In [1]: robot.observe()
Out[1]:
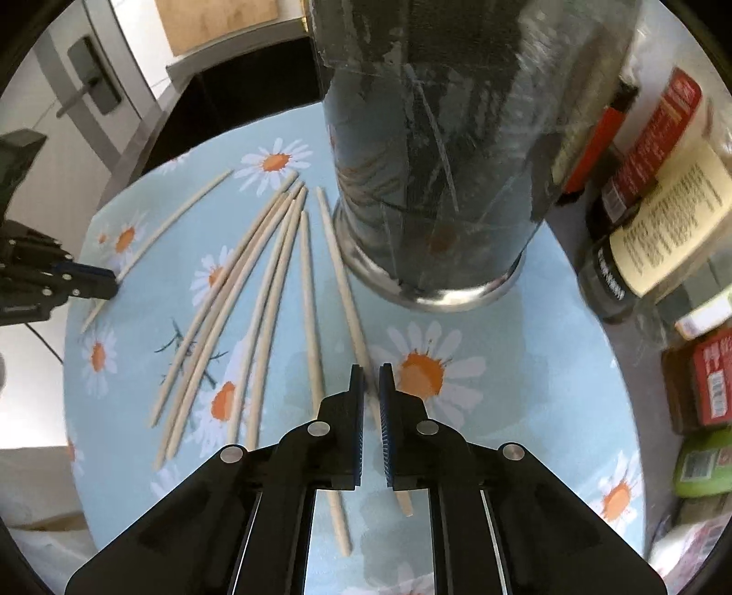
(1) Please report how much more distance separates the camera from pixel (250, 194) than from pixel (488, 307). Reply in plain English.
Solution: 4.0 cm, approximately.
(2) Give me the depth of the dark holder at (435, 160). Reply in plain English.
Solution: Approximately 6.6 cm.
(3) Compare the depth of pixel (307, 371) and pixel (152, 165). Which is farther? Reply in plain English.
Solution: I think pixel (152, 165).
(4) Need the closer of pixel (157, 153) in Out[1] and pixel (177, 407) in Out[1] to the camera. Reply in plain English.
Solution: pixel (177, 407) in Out[1]
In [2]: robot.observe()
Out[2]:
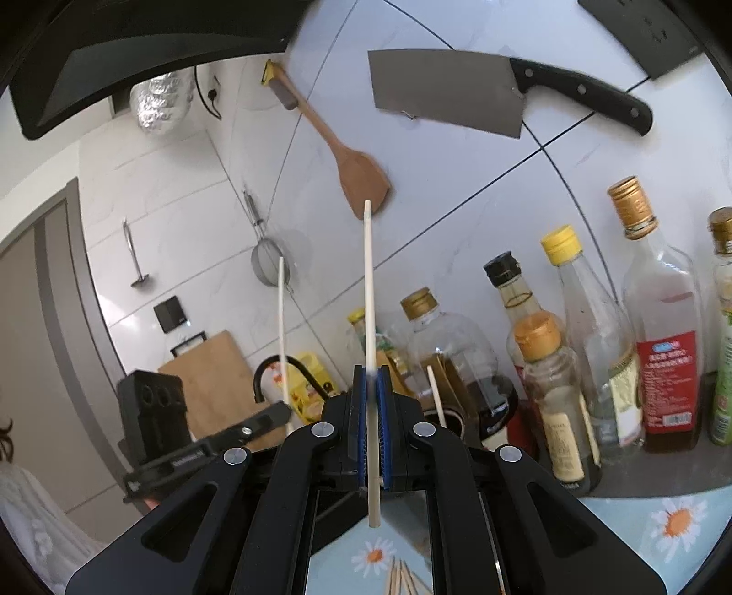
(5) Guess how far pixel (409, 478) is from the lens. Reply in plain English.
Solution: 6.6 cm or so.
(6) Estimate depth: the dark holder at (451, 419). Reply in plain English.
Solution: The depth is 22.1 cm.
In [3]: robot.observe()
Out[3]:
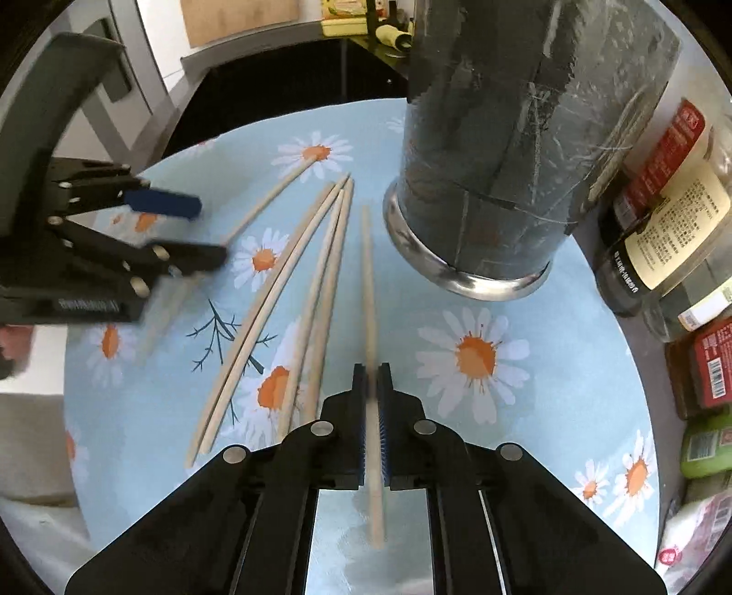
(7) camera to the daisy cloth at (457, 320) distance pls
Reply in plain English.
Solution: Estimated at 14.2 cm.
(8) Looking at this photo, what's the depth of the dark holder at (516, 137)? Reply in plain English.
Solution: The dark holder at (516, 137) sits about 6.7 cm away.
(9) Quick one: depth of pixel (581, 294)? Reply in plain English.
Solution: 14.8 cm.
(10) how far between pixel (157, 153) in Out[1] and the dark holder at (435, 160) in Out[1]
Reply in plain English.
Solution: I'd say 38.0 cm.
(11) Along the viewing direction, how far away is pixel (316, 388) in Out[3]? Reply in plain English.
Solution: Pixel (316, 388) in Out[3] sits about 12.8 cm away.
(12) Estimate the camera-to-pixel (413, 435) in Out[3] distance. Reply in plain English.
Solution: Close to 7.5 cm.
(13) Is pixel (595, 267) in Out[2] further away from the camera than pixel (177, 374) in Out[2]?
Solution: nope
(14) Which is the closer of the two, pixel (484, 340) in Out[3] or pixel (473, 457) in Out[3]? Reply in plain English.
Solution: Pixel (473, 457) in Out[3], I think.
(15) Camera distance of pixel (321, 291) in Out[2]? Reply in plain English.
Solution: 67.8 cm, roughly.
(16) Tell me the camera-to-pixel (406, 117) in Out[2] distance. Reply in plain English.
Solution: Roughly 27.3 cm from the viewpoint.
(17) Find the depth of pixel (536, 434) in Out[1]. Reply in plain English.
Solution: Around 11.3 cm.
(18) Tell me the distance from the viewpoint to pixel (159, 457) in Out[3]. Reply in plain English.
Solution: Approximately 10.7 cm.
